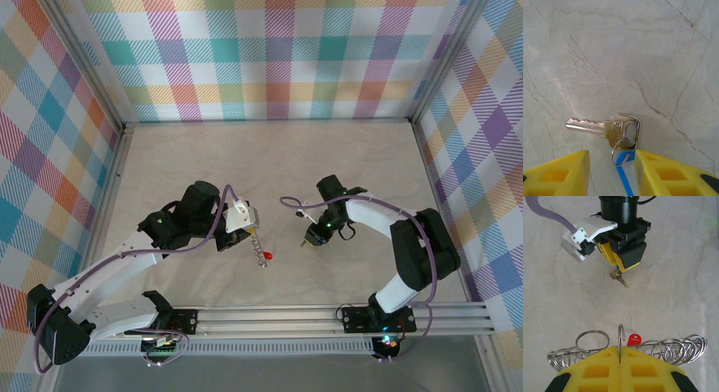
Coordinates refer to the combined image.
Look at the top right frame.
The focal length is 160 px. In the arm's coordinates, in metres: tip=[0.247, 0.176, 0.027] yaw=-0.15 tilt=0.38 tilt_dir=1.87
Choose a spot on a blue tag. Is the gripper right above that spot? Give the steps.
Blue tag: pixel (624, 175)
Where the gripper would land: (616, 146)
Error right in the picture ~ 0.005 m
Error up in the picture ~ -0.022 m
Picture right, in the arm's axes = (cos(yaw), sin(yaw)) = (cos(-0.15), sin(-0.15)) = (0.989, -0.149)
Picture up, in the arm's axes = (-sin(yaw), cos(yaw)) = (0.149, 0.989)
Move = error right * picture right + error up * picture up = 0.005 * (0.989, -0.149) + (-0.022) * (0.149, 0.989) = (0.002, -0.023) m
Goal = tip + move = (0.247, 0.176) + (0.002, -0.023) = (0.249, 0.153) m
Length of the move = sqrt(0.002**2 + (-0.023)**2) = 0.023 m
Lined up (within 0.02 m)? 0.023 >= 0.02, so no
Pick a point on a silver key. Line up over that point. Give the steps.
Silver key: pixel (615, 128)
Where the gripper would land: (616, 146)
Error right in the picture ~ -0.001 m
Error up in the picture ~ 0.012 m
Picture right, in the arm's axes = (cos(yaw), sin(yaw)) = (cos(-0.15), sin(-0.15)) = (0.989, -0.149)
Picture up, in the arm's axes = (-sin(yaw), cos(yaw)) = (0.149, 0.989)
Move = error right * picture right + error up * picture up = -0.001 * (0.989, -0.149) + 0.012 * (0.149, 0.989) = (0.001, 0.012) m
Goal = tip + move = (0.247, 0.176) + (0.001, 0.012) = (0.248, 0.188) m
Length of the move = sqrt(0.001**2 + 0.012**2) = 0.012 m
Lined up before moving (within 0.02 m)? 0.012 < 0.02, so yes
